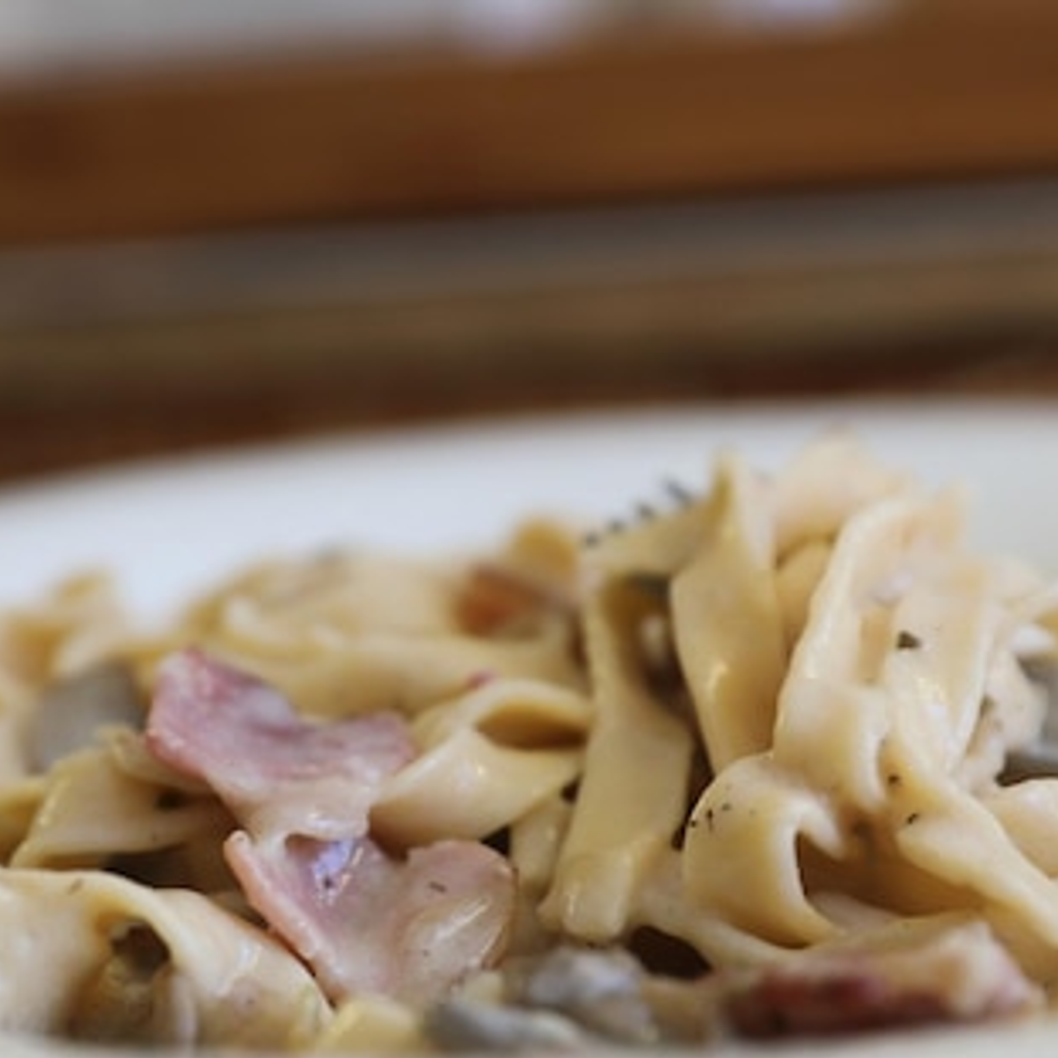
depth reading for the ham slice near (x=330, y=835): 0.410 m
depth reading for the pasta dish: 0.425 m
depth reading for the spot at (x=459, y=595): 0.493 m
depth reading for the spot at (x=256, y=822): 0.408 m
